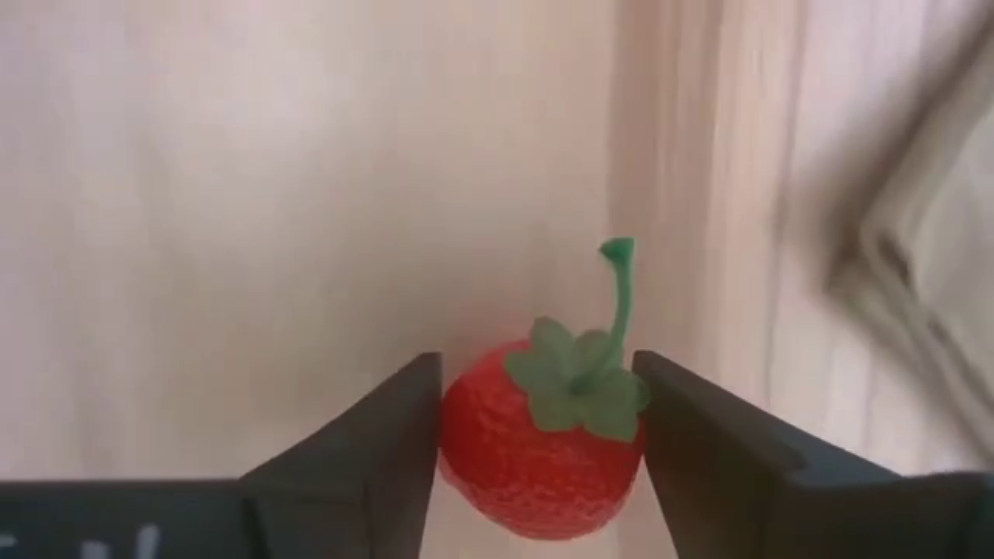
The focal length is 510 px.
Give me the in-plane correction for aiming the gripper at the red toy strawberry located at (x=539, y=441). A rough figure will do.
2 mm left, 2 mm down
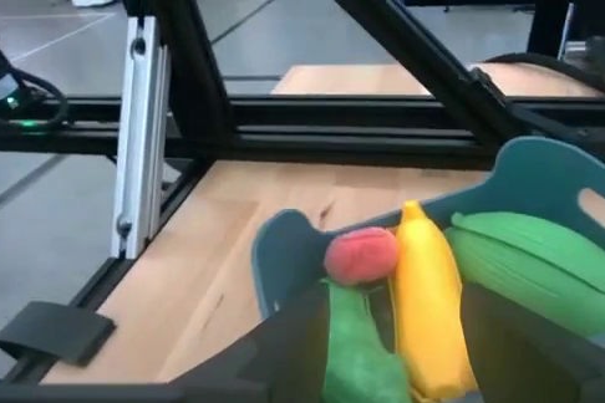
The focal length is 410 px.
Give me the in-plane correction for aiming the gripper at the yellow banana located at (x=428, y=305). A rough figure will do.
15 mm right, 27 mm down
